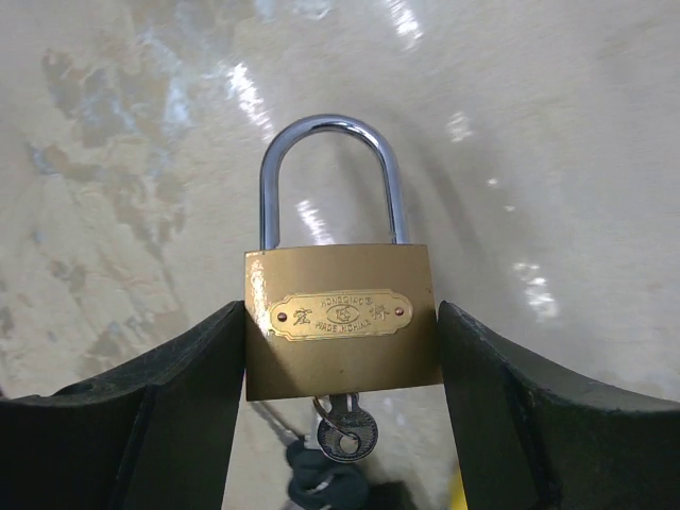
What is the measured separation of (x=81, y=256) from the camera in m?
0.262

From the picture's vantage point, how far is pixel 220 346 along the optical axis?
110mm

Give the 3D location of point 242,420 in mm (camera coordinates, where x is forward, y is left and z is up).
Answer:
(260, 66, -99)

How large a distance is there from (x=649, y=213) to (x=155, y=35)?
25.8cm

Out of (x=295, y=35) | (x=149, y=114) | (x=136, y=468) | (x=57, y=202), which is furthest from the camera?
(x=57, y=202)

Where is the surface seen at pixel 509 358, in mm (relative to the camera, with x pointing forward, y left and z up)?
(93, -36, -22)

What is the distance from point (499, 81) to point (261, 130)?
0.118m

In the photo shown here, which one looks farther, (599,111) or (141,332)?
(141,332)

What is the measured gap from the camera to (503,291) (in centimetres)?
20.6

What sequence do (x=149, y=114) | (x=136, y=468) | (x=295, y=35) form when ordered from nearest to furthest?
1. (x=136, y=468)
2. (x=295, y=35)
3. (x=149, y=114)

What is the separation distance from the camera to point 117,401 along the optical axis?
6.3 centimetres

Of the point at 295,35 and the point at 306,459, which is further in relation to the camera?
the point at 306,459

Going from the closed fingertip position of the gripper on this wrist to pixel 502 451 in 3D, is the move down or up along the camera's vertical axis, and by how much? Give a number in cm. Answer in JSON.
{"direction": "down", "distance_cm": 2.2}

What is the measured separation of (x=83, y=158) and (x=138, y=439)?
0.236 meters

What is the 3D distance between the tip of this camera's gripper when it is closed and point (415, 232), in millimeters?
77

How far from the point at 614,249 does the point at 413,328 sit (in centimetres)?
11.7

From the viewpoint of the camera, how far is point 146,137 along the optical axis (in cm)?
23.3

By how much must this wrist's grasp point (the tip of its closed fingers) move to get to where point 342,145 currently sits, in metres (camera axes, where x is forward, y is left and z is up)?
(0.060, 0.001, 0.076)

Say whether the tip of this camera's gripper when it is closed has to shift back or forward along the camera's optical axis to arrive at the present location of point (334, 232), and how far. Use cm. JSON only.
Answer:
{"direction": "forward", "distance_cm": 7.0}

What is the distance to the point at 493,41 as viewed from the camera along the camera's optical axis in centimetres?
18.3

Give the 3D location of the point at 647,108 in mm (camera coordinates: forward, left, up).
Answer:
(176, -127, 65)

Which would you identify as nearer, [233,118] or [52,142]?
[233,118]

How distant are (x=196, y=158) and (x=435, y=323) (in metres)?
0.163

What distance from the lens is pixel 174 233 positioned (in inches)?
9.54

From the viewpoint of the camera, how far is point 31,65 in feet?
0.789

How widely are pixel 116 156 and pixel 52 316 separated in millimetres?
123

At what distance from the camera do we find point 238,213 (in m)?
0.230
